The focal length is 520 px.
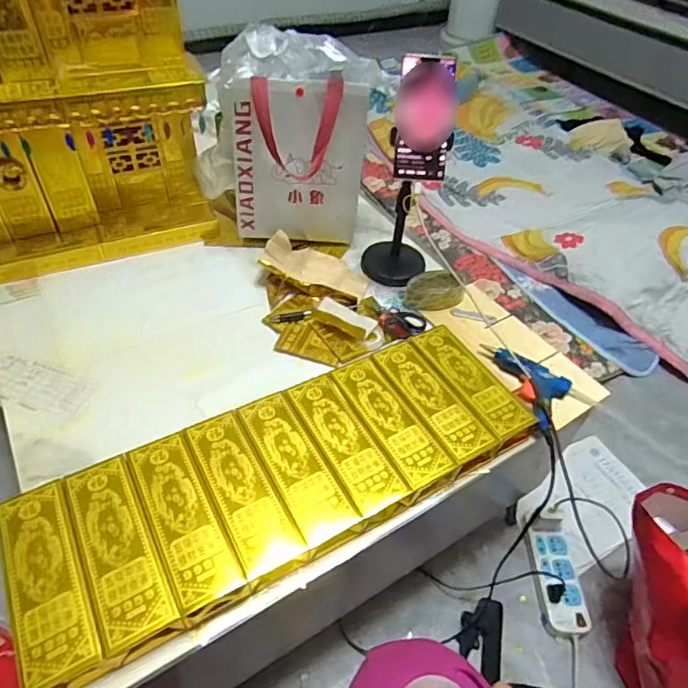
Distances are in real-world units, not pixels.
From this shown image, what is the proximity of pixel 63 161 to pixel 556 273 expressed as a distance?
1.128m

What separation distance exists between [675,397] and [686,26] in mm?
1570

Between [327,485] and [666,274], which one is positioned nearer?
[327,485]

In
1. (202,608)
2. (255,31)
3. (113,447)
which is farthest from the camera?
(255,31)

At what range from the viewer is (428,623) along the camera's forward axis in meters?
0.829

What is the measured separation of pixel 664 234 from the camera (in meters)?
1.271

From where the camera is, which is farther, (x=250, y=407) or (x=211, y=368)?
(x=211, y=368)

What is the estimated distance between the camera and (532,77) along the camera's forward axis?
2292 millimetres

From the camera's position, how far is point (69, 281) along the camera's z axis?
80.1 cm

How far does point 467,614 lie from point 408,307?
1.655 ft

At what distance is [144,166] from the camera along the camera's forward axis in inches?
33.63

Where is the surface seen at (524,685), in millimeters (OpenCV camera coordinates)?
(274, 516, 780)

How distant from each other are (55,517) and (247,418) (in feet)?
0.713

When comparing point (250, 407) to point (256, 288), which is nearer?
point (250, 407)

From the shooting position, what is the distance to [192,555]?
50.4 cm

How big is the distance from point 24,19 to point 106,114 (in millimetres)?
130

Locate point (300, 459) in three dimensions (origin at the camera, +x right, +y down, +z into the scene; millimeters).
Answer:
(-49, 130, 581)

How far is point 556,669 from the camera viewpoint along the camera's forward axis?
78.7 cm

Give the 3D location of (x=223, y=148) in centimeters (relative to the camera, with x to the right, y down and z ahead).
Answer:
(-18.4, -29.8, 78.5)

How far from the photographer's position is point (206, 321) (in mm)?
765

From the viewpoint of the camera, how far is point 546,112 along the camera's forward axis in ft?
6.774

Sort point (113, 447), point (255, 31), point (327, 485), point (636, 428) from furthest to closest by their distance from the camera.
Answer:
point (636, 428) → point (255, 31) → point (113, 447) → point (327, 485)

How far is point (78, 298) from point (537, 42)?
7.811ft
